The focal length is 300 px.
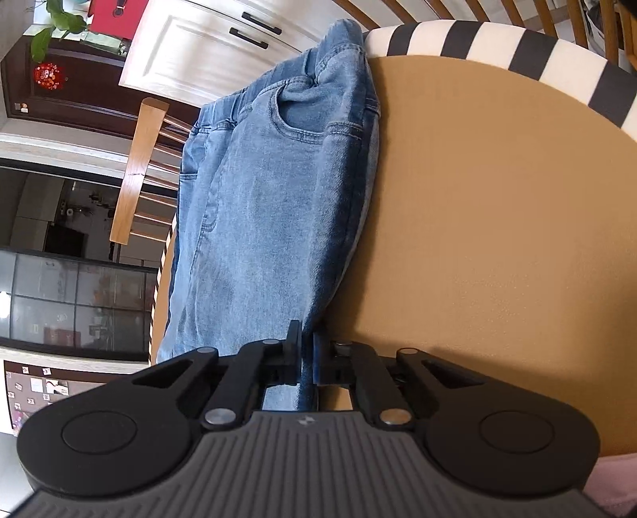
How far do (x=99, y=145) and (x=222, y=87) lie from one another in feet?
4.345

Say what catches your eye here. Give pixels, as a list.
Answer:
- jeans [279,191]

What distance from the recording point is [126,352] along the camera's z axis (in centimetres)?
157.9

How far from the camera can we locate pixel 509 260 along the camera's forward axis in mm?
96

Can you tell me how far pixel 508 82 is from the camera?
0.302 ft

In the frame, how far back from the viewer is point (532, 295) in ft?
0.287

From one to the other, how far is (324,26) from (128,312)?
6.421 ft

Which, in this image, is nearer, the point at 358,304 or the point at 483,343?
the point at 483,343

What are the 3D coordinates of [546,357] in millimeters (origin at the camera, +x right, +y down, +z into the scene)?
(85, 34, 79)

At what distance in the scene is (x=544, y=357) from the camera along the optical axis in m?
0.080

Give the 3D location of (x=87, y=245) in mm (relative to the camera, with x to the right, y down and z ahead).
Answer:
(-2876, -248, 2961)

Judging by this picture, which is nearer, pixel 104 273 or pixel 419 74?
pixel 419 74

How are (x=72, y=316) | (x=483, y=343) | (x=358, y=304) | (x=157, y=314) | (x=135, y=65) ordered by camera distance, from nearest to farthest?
(x=483, y=343) → (x=358, y=304) → (x=157, y=314) → (x=135, y=65) → (x=72, y=316)

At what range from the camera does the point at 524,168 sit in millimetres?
92

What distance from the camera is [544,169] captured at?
85 mm

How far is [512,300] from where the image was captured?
94mm

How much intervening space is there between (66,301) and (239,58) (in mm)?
1766

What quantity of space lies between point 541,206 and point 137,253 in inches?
145.60
